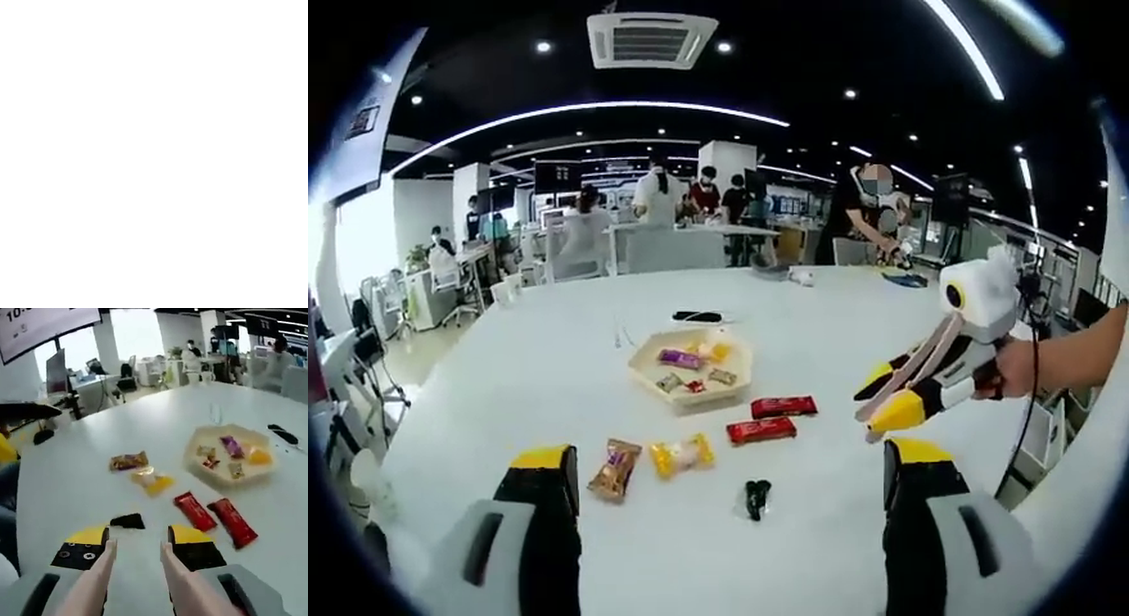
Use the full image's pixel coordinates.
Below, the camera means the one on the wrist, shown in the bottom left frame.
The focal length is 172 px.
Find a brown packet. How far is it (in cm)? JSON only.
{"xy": [129, 461], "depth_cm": 37.1}
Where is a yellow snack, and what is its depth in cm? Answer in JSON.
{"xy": [154, 481], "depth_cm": 30.5}
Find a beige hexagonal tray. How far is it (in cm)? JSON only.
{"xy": [196, 463], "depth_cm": 31.5}
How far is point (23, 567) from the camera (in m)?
0.179
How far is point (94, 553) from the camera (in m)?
0.071
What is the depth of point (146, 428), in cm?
54.1
